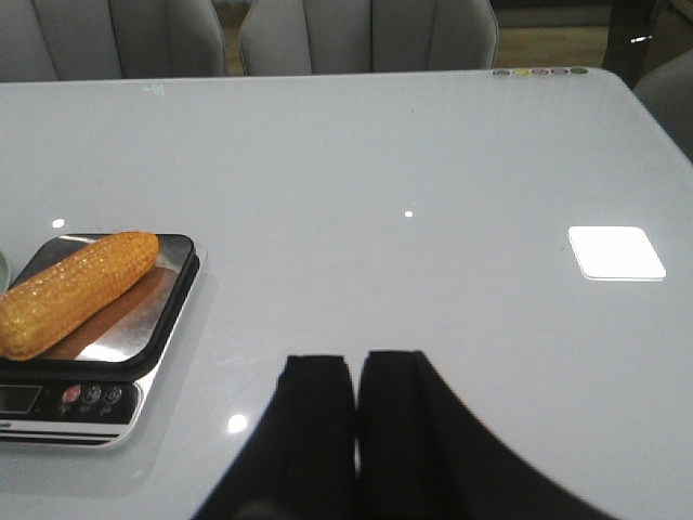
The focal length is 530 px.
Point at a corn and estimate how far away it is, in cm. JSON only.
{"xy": [41, 309], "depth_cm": 36.3}
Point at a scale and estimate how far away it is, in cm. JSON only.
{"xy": [80, 394], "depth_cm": 36.3}
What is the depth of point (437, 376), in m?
0.100
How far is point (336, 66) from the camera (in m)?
1.107
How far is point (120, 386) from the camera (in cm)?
36.7
